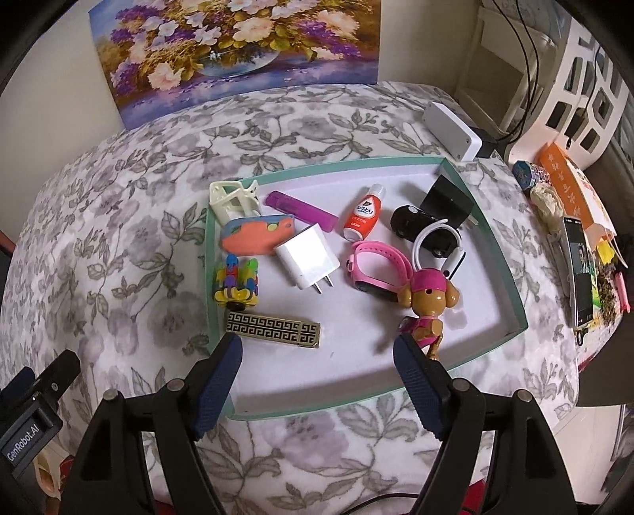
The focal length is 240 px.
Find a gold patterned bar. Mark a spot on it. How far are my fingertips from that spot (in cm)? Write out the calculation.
Where the fingertips would meet: pixel (317, 339), depth ≈ 12.9 cm
Gold patterned bar: pixel (274, 330), depth ≈ 19.4 cm
Ahead = object depth - fingertip depth = 19.4 - 12.9 = 6.5 cm
Right of the fingertips ≈ -3.5 cm
Down from the fingertips ≈ 1.1 cm
Total distance = sqrt(ahead^2 + right^2 + down^2) = sqrt(6.5^2 + (-3.5)^2 + 1.1^2) = 7.5 cm
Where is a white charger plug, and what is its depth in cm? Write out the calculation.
Position in the image: (307, 258)
Opposite edges: (295, 235), (322, 279)
Size in the image = sqrt((322 - 295)^2 + (279 - 235)^2) = 52 px
Real size ≈ 4.2 cm
Distance from the camera = focal length * real size / size in the image = 240 * 4.2 / 52 = 19.4 cm
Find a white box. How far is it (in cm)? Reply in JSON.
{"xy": [452, 131], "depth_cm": 28.1}
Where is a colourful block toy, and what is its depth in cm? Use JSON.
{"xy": [237, 285], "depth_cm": 19.3}
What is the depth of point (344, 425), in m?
0.177
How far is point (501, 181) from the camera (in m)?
0.287
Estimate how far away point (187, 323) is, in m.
0.214
